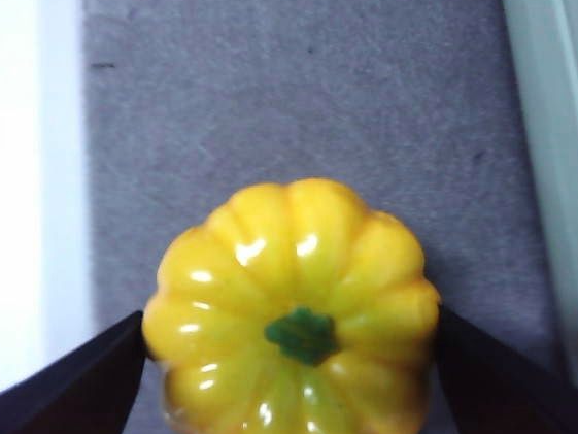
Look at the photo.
**the depth at the surface at <496, 308>? A rough figure will do.**
about 159 millimeters

**Along the optical axis, what's the offset from the surface at <99, 425> to the surface at <449, 125>? A rough figure will do.**
about 73 millimeters

**distance from camera to the surface at <169, 98>? A rough figure will do.**
about 172 millimeters

**What is the depth value of the surface at <404, 173>? A rough figure will do.**
about 167 millimeters

**What's the range from the camera to the surface at <188, 75>? A rough figure will do.**
about 174 millimeters

**Measure the surface at <268, 122> to the surface at <169, 98>, straight line. A rough figure will do.**
about 38 millimeters

**Quick one: depth of the surface at <268, 122>? A rough figure will do.**
about 170 millimeters

